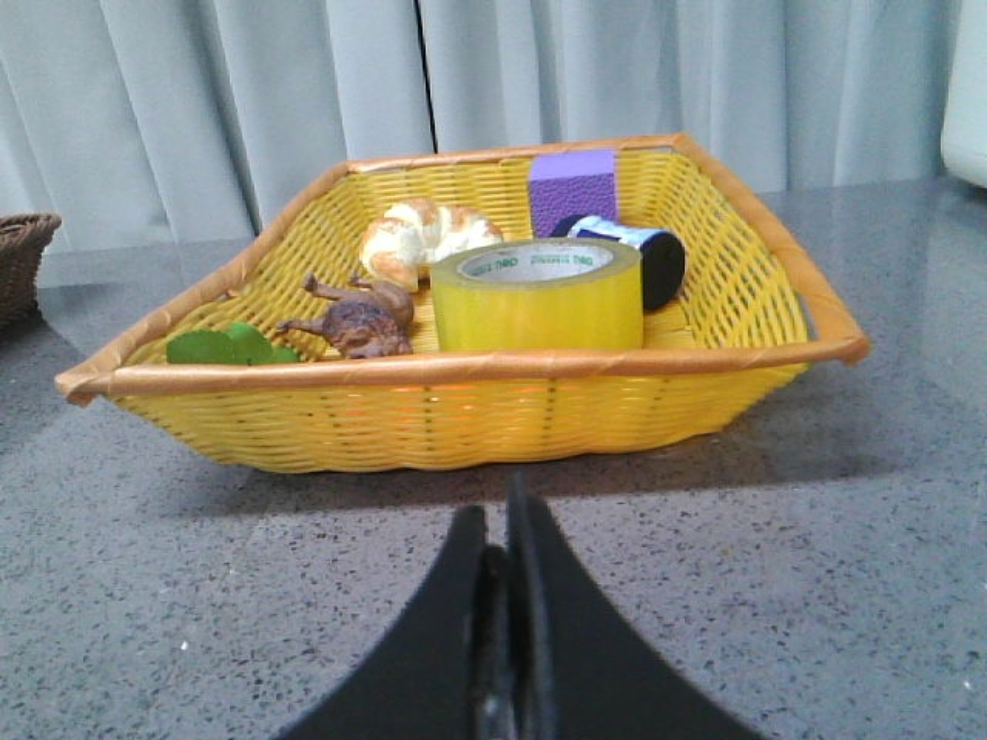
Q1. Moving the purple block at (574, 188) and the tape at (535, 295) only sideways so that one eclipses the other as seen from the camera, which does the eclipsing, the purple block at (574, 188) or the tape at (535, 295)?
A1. The tape

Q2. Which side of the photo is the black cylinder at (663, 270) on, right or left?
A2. Right

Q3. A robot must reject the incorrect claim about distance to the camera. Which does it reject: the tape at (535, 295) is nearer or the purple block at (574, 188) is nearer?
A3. The purple block is nearer

